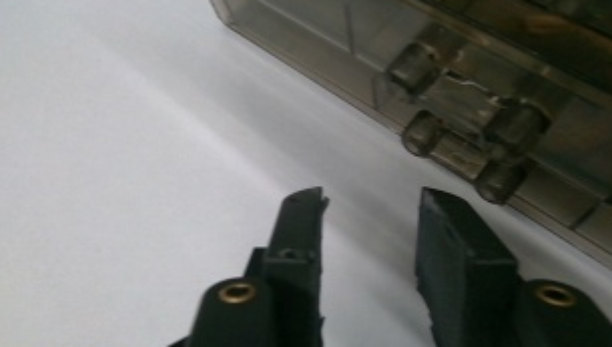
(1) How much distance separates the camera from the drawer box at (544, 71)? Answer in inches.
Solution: 3.1 inches
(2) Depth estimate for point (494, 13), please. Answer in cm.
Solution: 8.2 centimetres
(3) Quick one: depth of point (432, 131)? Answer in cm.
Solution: 12.6 centimetres
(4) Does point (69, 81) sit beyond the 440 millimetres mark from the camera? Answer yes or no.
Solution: no
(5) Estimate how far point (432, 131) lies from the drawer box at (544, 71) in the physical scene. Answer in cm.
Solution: 4.8 centimetres
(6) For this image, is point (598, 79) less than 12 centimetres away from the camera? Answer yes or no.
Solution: yes
